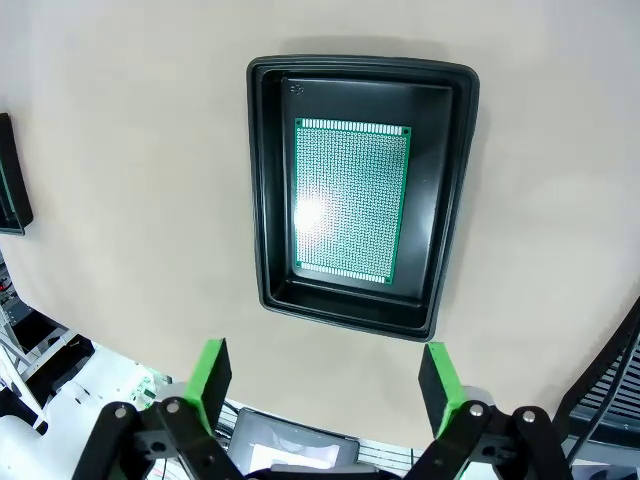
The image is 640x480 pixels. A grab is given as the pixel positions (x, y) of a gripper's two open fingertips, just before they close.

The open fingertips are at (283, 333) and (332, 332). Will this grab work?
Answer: No

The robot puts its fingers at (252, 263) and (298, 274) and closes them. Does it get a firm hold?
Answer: No

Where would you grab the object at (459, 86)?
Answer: [[423, 208], [469, 215]]

